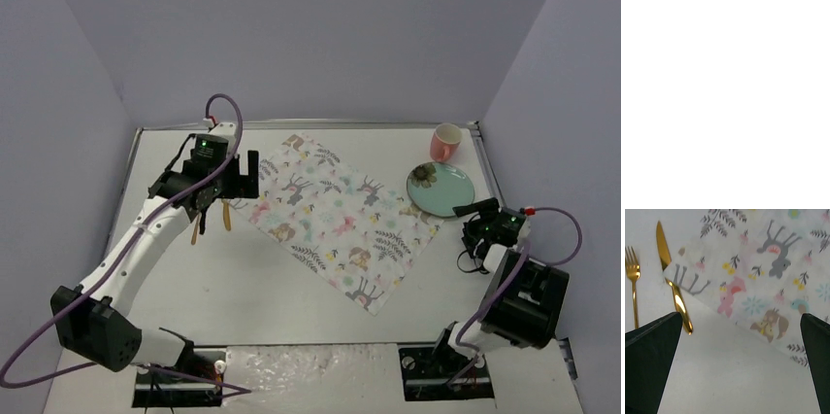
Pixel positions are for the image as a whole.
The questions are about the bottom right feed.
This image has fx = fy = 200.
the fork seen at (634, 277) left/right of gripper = left
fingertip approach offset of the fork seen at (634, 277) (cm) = 17.0
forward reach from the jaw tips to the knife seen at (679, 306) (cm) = 13.3
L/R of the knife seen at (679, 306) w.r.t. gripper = left
